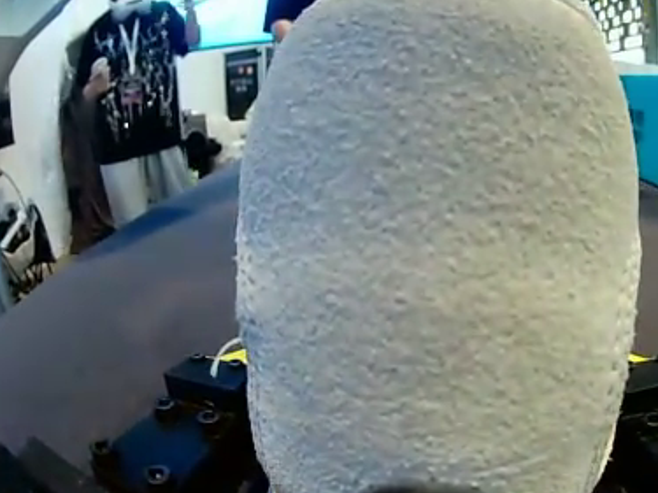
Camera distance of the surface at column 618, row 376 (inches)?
1.6 inches
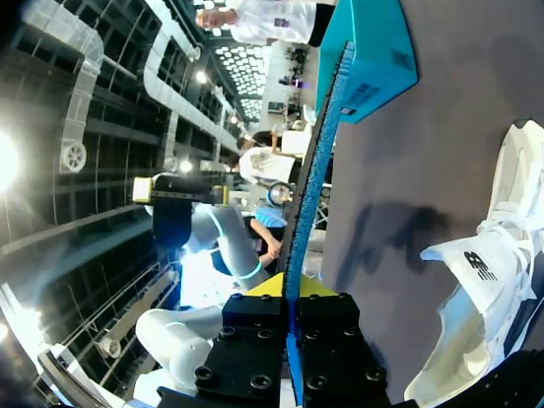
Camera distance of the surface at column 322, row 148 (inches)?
3.4 inches
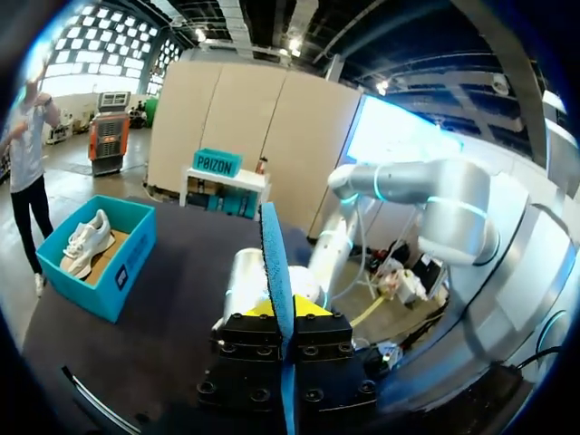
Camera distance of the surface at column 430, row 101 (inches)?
124.8 inches
